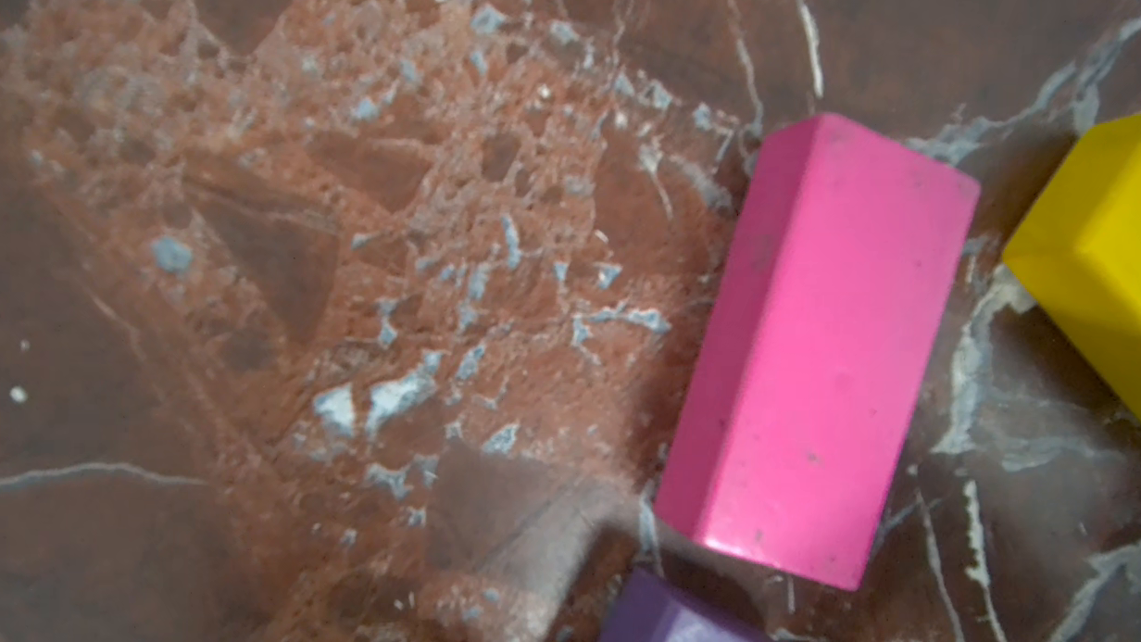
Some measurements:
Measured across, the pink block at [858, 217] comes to 3.2 cm.
